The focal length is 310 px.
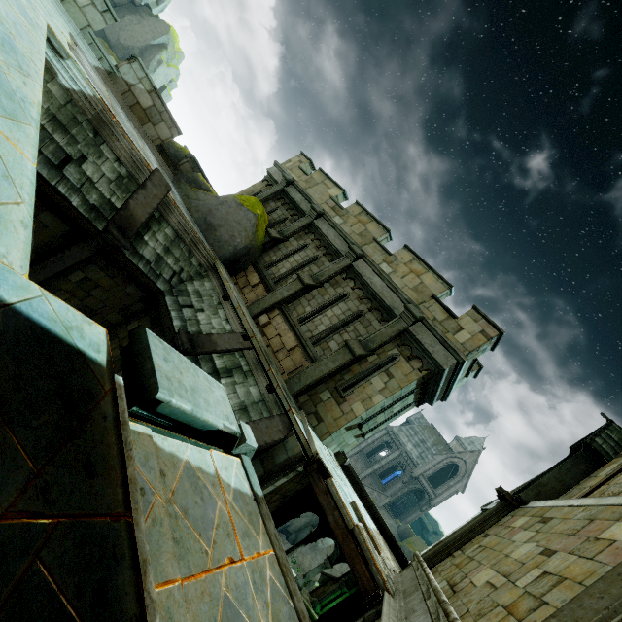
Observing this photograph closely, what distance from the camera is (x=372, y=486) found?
1722 inches

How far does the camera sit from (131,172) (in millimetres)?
8062

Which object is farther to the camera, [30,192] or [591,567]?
[591,567]

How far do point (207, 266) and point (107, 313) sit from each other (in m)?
3.49

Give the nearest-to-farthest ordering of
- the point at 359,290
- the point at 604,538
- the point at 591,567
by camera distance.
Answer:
the point at 591,567 < the point at 604,538 < the point at 359,290

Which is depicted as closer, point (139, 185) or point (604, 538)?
point (604, 538)

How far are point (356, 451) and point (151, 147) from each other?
4580cm

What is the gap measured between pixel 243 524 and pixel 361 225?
12.1m

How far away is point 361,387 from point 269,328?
3893 millimetres

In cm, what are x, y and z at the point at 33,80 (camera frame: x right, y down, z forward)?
(-290, -242, 325)

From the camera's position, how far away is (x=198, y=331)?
9.16 meters

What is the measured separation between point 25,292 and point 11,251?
255 mm

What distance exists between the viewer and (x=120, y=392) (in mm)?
1784

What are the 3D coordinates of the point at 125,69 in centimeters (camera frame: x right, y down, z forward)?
(-568, -741, 954)

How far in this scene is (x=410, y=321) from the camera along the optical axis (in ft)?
33.5

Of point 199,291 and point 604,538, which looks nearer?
point 604,538

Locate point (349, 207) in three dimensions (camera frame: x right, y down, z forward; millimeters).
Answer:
(1741, -4693, 14102)

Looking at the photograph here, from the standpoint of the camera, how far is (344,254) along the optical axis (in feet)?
41.2

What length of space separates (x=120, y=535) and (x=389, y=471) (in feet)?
186

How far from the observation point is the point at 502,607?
4.08 m

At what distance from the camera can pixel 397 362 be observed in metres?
10.0

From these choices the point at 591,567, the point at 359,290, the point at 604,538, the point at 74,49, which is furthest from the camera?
the point at 359,290

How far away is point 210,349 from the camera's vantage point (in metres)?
8.66
